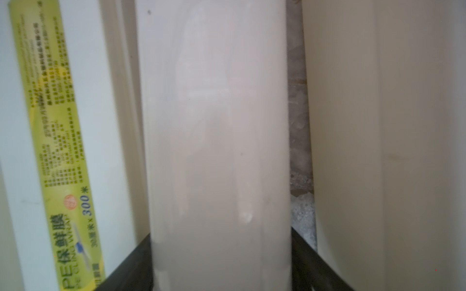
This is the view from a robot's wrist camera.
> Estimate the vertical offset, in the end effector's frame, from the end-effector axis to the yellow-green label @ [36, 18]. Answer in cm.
up by 10
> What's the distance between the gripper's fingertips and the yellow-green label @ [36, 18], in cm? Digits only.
14
